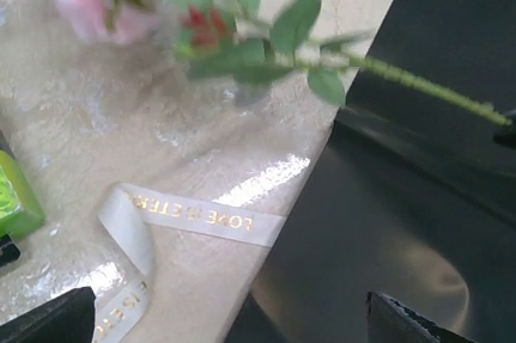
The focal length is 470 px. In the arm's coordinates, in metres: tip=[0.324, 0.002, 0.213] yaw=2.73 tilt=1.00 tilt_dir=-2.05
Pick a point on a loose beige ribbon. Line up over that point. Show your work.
Loose beige ribbon: at (188, 214)
Going straight down, the gripper lands at: (210, 298)
Gap right in the picture: about -0.016 m
Gap up in the picture: about 0.063 m
Picture right, in the arm's axes = (cos(yaw), sin(yaw)) = (cos(2.73), sin(2.73)) = (-0.916, 0.400)
Picture up, in the arm's axes = (-sin(yaw), cos(yaw)) = (-0.400, -0.916)
Move = gap right * picture right + gap up * picture up = -0.016 * (-0.916, 0.400) + 0.063 * (-0.400, -0.916) = (-0.011, -0.064) m
Target = tip + move = (0.324, 0.002) + (-0.011, -0.064) = (0.313, -0.062) m
Length of the move = sqrt((-0.011)^2 + (-0.064)^2) = 0.065 m
Lined up already (within 0.02 m)? 0.065 >= 0.02, so no
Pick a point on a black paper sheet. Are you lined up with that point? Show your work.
Black paper sheet: at (462, 233)
Going straight down, the gripper lands at: (210, 298)
Gap right in the picture: about 0.206 m
Gap up in the picture: about 0.052 m
Picture right, in the arm's axes = (cos(yaw), sin(yaw)) = (cos(2.73), sin(2.73)) = (-0.916, 0.400)
Picture up, in the arm's axes = (-sin(yaw), cos(yaw)) = (-0.400, -0.916)
Move = gap right * picture right + gap up * picture up = 0.206 * (-0.916, 0.400) + 0.052 * (-0.400, -0.916) = (-0.209, 0.035) m
Target = tip + move = (0.324, 0.002) + (-0.209, 0.035) = (0.115, 0.037) m
Length of the move = sqrt((-0.209)^2 + 0.035^2) = 0.212 m
Lined up (within 0.02 m)? 0.212 >= 0.02, so no
